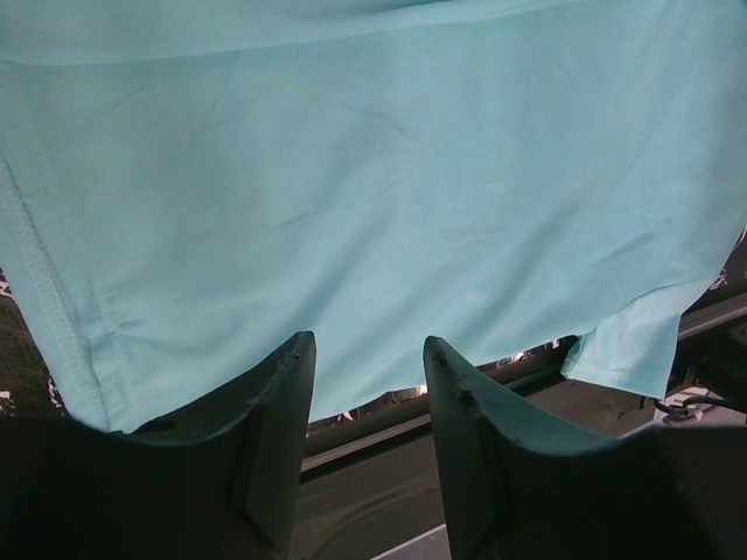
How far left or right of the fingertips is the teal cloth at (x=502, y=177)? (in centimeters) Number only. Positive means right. +8.3
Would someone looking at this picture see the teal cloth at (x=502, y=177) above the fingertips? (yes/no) yes
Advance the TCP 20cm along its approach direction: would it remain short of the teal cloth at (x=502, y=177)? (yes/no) no
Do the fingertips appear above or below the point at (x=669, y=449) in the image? above
